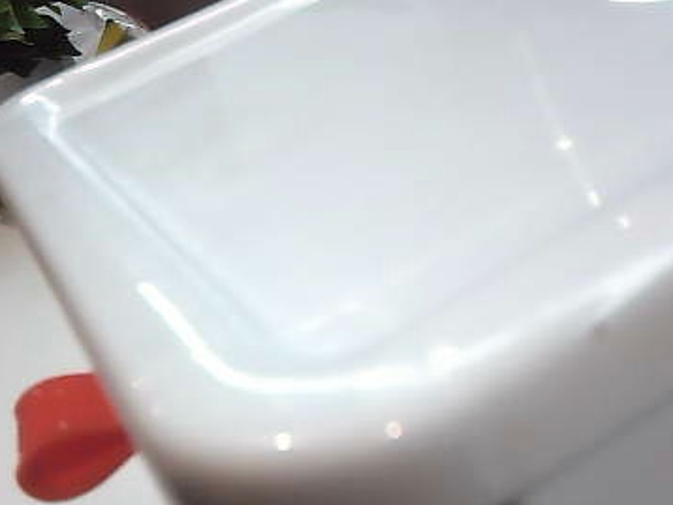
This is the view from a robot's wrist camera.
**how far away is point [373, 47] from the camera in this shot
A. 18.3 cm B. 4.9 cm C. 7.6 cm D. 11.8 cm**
D.

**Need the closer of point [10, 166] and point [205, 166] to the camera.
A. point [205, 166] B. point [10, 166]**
A.

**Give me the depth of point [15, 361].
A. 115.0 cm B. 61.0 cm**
B.

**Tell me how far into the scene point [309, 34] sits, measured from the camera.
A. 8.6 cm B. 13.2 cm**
B.

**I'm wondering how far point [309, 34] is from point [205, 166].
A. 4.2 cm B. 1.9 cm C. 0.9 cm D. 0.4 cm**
A.

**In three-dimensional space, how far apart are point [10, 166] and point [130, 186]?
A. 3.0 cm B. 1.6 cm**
A.

